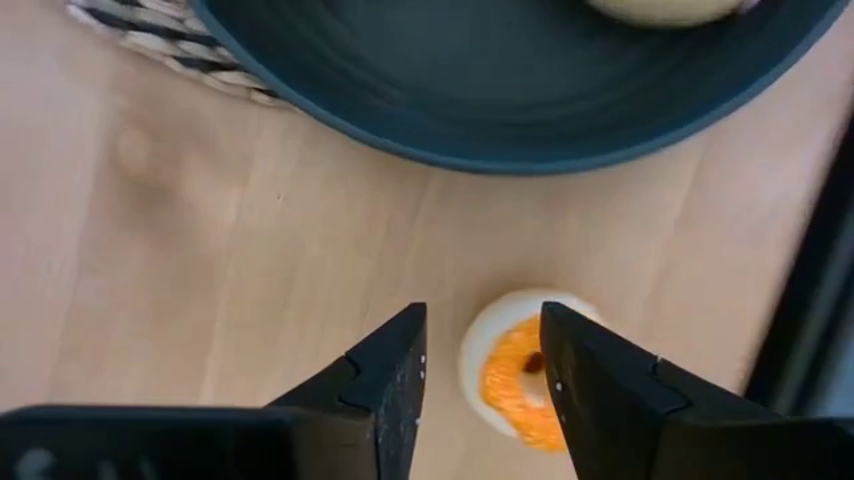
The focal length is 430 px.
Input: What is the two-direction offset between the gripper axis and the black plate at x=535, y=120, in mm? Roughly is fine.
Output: right: 24mm; up: 45mm
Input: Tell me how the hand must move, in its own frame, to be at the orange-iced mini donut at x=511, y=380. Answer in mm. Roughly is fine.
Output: right: 17mm; down: 36mm; forward: 22mm
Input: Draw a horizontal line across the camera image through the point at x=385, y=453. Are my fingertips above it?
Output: yes
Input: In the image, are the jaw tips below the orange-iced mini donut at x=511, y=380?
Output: no
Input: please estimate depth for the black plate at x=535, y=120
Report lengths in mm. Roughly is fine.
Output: 139mm
